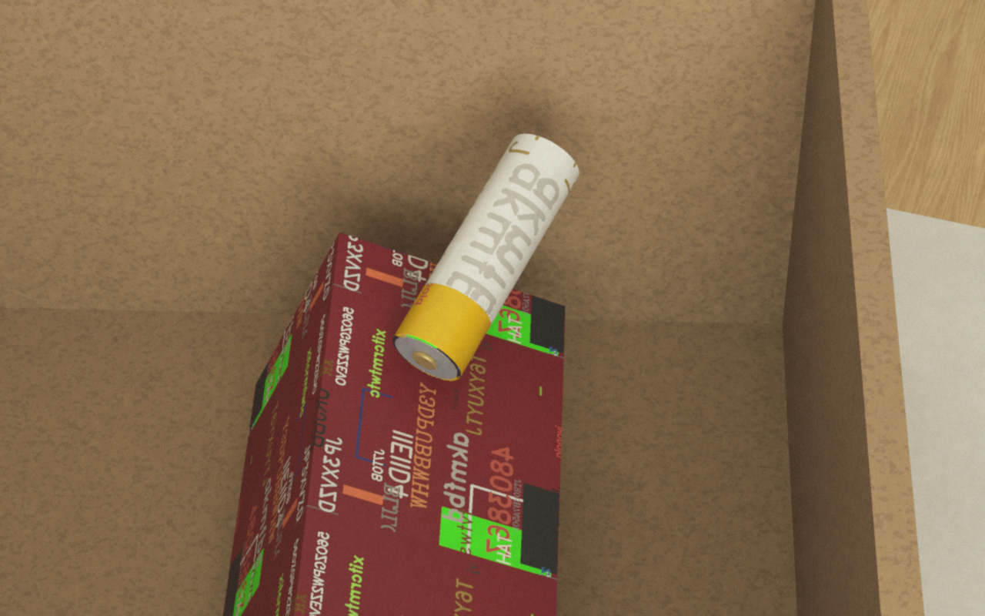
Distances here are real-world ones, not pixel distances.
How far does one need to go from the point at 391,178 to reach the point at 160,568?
0.137m

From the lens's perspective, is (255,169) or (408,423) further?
(255,169)

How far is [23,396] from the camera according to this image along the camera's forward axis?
0.791 metres

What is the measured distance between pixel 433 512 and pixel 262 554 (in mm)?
51

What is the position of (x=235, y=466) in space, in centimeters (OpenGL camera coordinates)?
(-7.9, -4.8, -77.0)

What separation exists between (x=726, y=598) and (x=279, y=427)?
0.463ft

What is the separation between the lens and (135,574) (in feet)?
2.436

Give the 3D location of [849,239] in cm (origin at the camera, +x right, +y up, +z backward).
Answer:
(8.5, 1.6, -60.2)

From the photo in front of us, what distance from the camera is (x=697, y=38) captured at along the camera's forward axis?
2.371ft

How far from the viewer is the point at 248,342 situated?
2.643 feet

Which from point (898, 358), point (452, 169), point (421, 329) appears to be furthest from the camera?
point (452, 169)

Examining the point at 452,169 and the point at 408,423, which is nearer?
the point at 408,423

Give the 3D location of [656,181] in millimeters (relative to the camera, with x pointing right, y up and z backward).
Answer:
(50, 38, -764)

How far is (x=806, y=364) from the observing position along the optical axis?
0.714 meters

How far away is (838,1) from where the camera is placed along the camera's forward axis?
0.659 meters

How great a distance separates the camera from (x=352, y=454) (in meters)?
0.656

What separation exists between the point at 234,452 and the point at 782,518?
0.553ft

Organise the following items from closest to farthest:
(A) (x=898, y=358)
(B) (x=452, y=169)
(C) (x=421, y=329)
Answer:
(A) (x=898, y=358), (C) (x=421, y=329), (B) (x=452, y=169)

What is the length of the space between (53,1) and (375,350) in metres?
0.143

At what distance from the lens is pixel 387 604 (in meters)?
0.630

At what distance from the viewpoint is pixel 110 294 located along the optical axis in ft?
2.661

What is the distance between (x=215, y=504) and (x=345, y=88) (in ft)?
0.431
